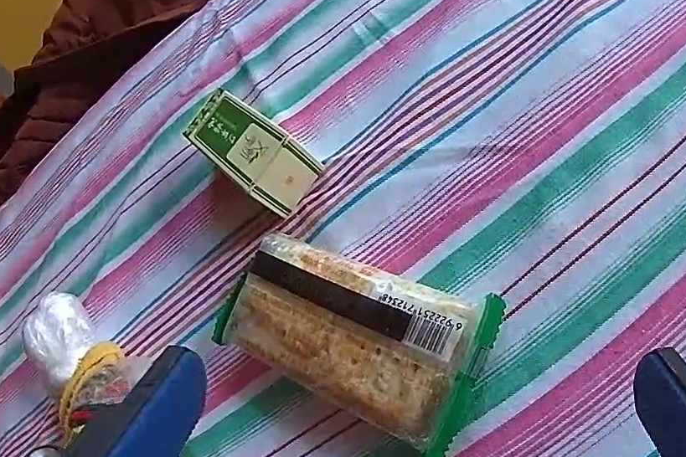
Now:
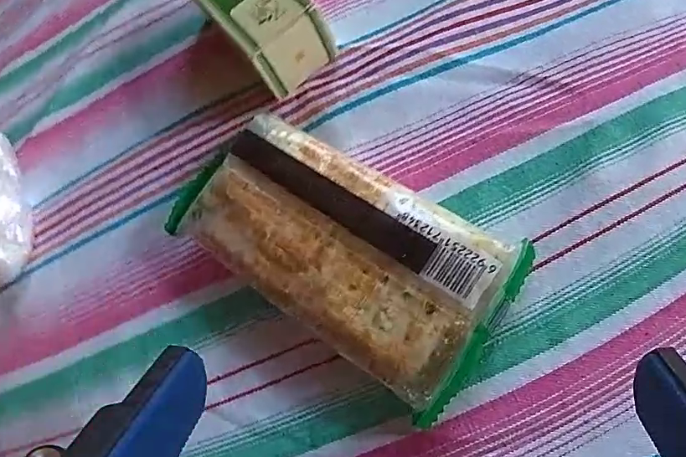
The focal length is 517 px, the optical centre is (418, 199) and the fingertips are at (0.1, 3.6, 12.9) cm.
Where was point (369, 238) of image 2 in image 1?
[359, 320]
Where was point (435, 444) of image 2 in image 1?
out of view
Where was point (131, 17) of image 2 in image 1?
[157, 168]
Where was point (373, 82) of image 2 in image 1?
[354, 186]
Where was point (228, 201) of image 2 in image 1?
[254, 310]
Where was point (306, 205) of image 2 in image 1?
[310, 303]
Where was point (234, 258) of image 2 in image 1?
[267, 354]
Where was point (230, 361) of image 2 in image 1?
[281, 437]
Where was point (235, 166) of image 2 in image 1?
[255, 282]
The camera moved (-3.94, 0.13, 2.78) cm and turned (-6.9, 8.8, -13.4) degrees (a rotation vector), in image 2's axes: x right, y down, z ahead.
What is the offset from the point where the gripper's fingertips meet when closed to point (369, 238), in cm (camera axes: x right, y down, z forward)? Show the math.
Match in image 1: (359, 320)
Lens distortion: small
With the camera's turn undone = (359, 320) rotated by (6.9, -8.8, 13.4) degrees = (259, 233)
Disparity in x = 259 − 369 = -110 px
Pixels from centre = 259 − 418 = -159 px
Depth = (focal length × move right − pixels from centre × move ahead) / disparity = (517 × (-3.94) − (-159) × 2.78) / (-110) = (-2036.98 − (-442.02)) / (-110) = -1594.96 / (-110) = 14.5 cm
Right of the camera = (x − centre x) × depth / focal length = (369 − 418) × 14.5 / 517 = -1.4 cm
Down from the camera = (y − centre y) × depth / focal length = (238 − 199) × 14.5 / 517 = 1.1 cm
From the fingertips = (right, down, depth) − fingertips = (-1.4, 1.1, 14.5) − (0.1, 3.6, 12.9) = (-1.5, -2.5, 1.6) cm
Would the fingertips close on that exact spot? no
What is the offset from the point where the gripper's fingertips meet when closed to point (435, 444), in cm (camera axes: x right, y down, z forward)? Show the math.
Match in image 1: out of view, so can't triangulate
Depth ≈ 13.7 cm
Right of the camera ≈ 0.5 cm
Down from the camera ≈ 7.1 cm
From the fingertips = (right, down, depth) − fingertips = (0.5, 7.1, 13.7) − (0.1, 3.6, 12.9) = (0.4, 3.5, 0.8) cm
Would the fingertips close on that exact spot? no
